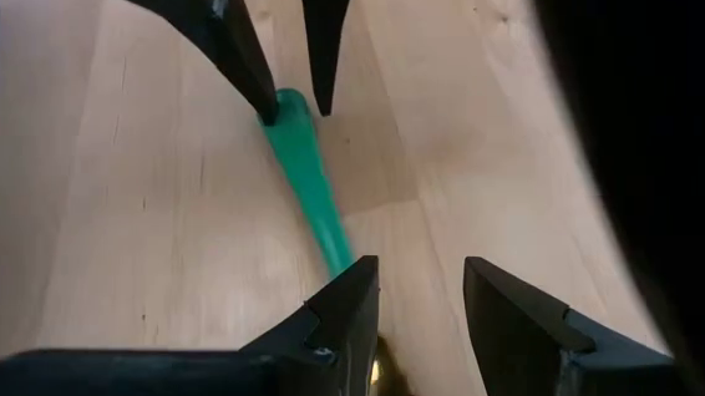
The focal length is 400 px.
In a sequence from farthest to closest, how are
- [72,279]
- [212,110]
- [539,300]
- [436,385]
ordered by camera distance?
[212,110] → [72,279] → [436,385] → [539,300]

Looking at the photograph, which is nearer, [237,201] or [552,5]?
[237,201]

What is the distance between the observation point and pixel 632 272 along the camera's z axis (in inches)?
5.06

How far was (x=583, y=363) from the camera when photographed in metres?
0.052

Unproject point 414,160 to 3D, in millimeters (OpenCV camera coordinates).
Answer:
(25, -15, 161)

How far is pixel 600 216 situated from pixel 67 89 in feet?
0.814

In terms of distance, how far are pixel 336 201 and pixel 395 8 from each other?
115 mm

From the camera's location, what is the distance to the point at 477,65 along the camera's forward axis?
0.182 metres

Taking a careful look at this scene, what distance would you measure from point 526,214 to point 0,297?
197 mm

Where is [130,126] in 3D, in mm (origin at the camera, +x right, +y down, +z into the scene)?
(-102, -33, 190)

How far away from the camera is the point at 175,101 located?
194 mm

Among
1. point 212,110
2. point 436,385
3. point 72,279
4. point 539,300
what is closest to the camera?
point 539,300

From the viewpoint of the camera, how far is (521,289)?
79mm

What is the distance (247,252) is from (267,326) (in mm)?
29

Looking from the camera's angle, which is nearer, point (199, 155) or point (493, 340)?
point (493, 340)

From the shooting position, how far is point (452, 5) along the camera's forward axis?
20.4 centimetres

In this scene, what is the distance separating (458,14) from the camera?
0.200 meters

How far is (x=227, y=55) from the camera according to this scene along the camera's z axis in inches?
5.57

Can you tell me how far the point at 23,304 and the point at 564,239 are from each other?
7.78 inches

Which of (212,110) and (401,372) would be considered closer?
(401,372)

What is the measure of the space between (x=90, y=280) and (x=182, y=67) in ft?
0.358

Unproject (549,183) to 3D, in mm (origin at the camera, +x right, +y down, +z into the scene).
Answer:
(74, -5, 148)

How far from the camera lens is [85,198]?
17.2 cm
